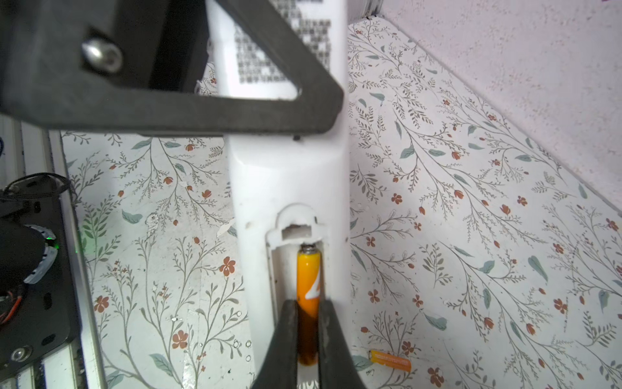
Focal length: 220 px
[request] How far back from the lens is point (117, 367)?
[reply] Around 20.9 centimeters
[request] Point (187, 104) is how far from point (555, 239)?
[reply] Around 49.1 centimeters
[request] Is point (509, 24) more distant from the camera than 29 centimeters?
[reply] Yep
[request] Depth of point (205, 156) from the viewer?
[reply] Around 32.4 centimeters
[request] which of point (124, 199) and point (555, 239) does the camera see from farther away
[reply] Point (555, 239)
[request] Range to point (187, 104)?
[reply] Around 6.2 centimeters
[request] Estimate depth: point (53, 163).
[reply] Around 29.3 centimeters
